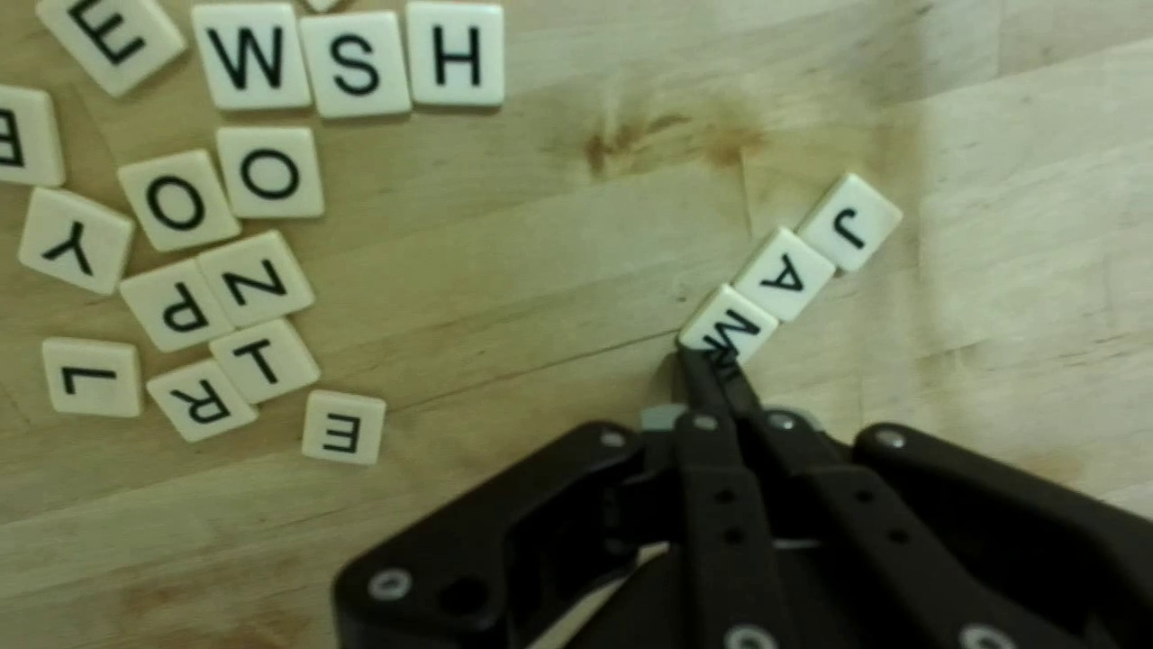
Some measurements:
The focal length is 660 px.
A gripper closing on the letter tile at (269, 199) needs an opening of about 2 centimeters.
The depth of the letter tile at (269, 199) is 14 centimeters.
